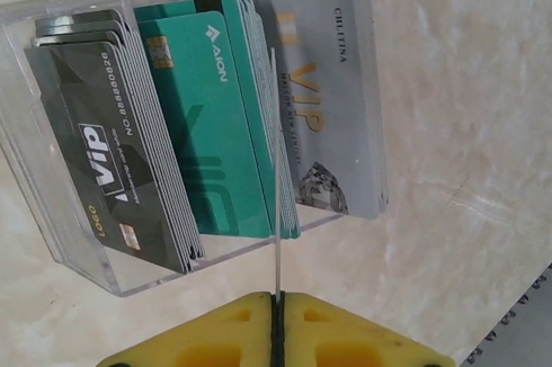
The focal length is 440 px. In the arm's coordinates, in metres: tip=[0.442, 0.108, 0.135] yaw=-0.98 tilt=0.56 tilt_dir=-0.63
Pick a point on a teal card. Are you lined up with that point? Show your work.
Teal card: at (275, 178)
Where the gripper would land: (173, 207)
Gap right in the image ≈ 0.031 m
Gap up in the image ≈ 0.010 m
Image right, in the arm's axes = (cos(yaw), sin(yaw)) = (cos(-0.98), sin(-0.98)) = (0.557, -0.830)
Image up, in the arm's axes = (-sin(yaw), cos(yaw)) = (0.830, 0.557)
Move = gap right × image right + gap up × image up = 0.031 × (0.557, -0.830) + 0.010 × (0.830, 0.557) = (0.026, -0.020) m
Goal = tip + move = (0.442, 0.108) + (0.026, -0.020) = (0.468, 0.088) m
Distance to move = √(0.026² + (-0.020)²) = 0.033 m
Lined up (within 0.02 m)? 0.033 ≥ 0.02, so no
